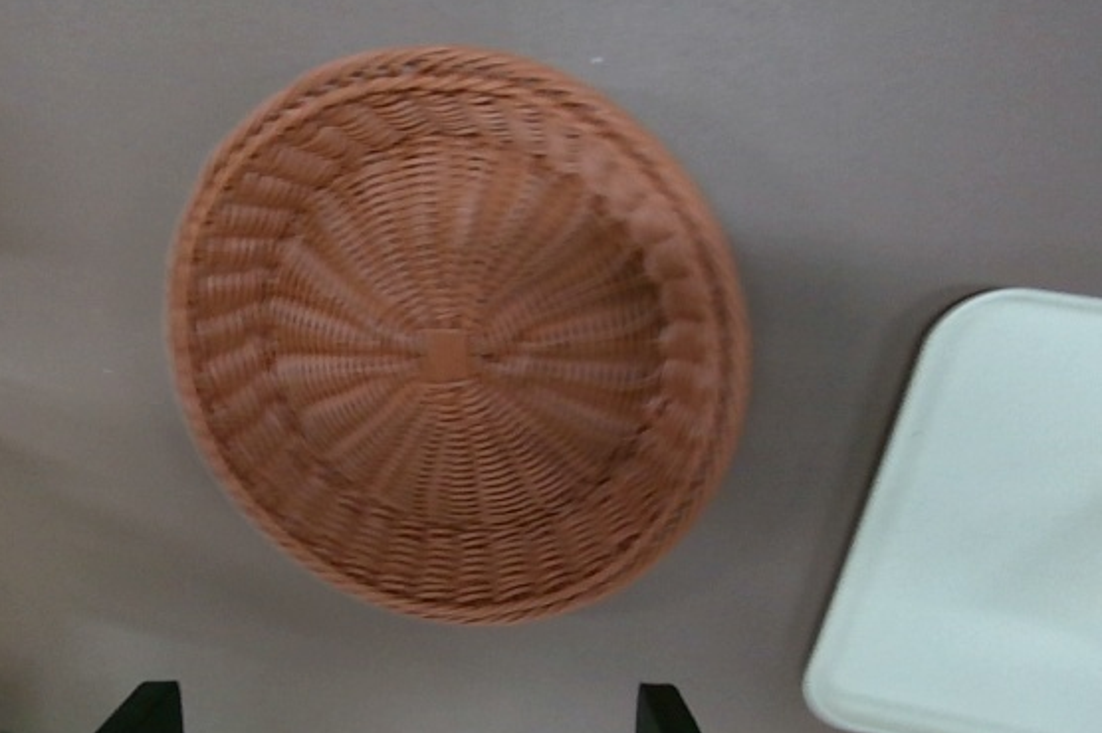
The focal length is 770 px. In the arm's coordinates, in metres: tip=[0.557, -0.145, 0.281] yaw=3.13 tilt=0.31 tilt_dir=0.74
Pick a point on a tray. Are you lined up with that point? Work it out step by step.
Tray: at (984, 535)
Where the gripper would land: (561, 363)
Offset right in the picture: about 0.225 m
Offset up in the picture: about -0.086 m
Picture right, in the arm's axes = (cos(yaw), sin(yaw)) = (cos(3.13), sin(3.13)) = (-1.000, 0.012)
Picture up, in the arm's axes = (-sin(yaw), cos(yaw)) = (-0.012, -1.000)
Move = offset right * picture right + offset up * picture up = 0.225 * (-1.000, 0.012) + (-0.086) * (-0.012, -1.000) = (-0.224, 0.089) m
Target = tip + move = (0.557, -0.145) + (-0.224, 0.089) = (0.333, -0.056) m
Length of the move = sqrt((-0.224)^2 + 0.089^2) = 0.241 m
Lined up (within 0.02 m)? 0.241 >= 0.02, so no
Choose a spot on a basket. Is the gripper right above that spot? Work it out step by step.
Basket: at (458, 335)
Where the gripper would land: (561, 363)
Offset right in the picture: about -0.055 m
Offset up in the picture: about 0.013 m
Picture right, in the arm's axes = (cos(yaw), sin(yaw)) = (cos(3.13), sin(3.13)) = (-1.000, 0.012)
Picture up, in the arm's axes = (-sin(yaw), cos(yaw)) = (-0.012, -1.000)
Move = offset right * picture right + offset up * picture up = -0.055 * (-1.000, 0.012) + 0.013 * (-0.012, -1.000) = (0.055, -0.014) m
Target = tip + move = (0.557, -0.145) + (0.055, -0.014) = (0.612, -0.159) m
Length of the move = sqrt(0.055^2 + (-0.014)^2) = 0.057 m
Lined up (within 0.02 m)? 0.057 >= 0.02, so no
